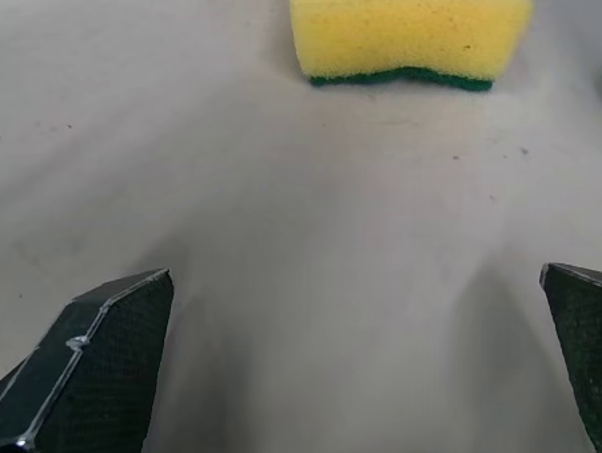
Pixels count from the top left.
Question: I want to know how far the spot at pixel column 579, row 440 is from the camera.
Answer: 3.6 in

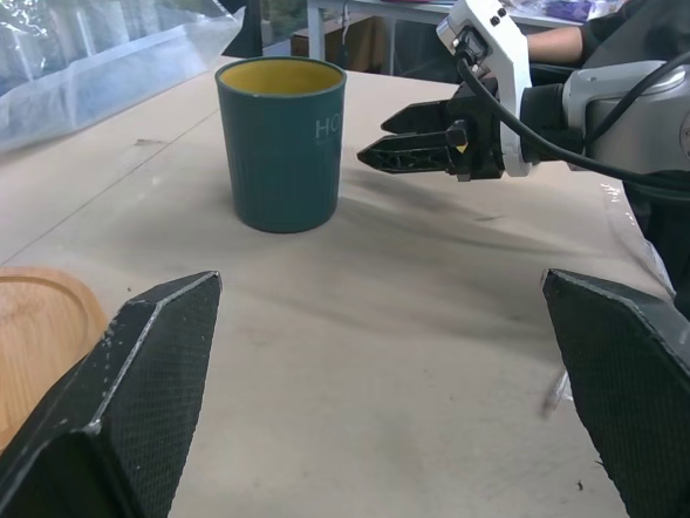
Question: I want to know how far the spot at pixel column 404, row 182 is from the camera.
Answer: 14.1 in

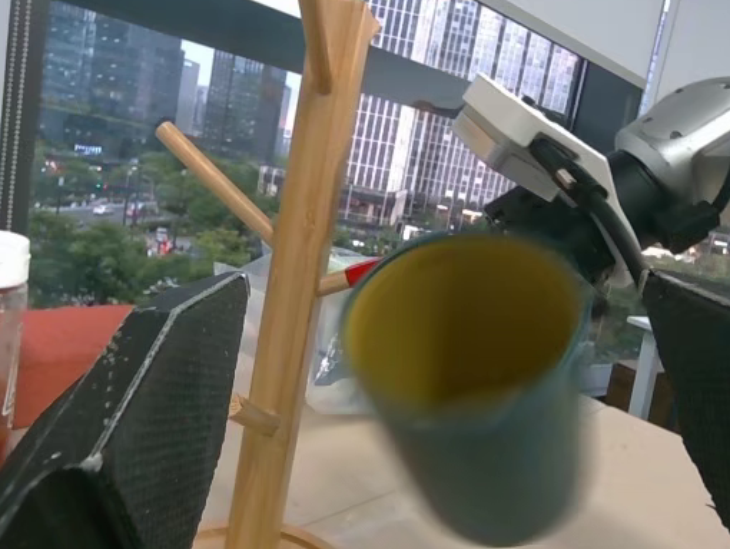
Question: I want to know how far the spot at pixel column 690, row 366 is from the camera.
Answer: 3.1 in

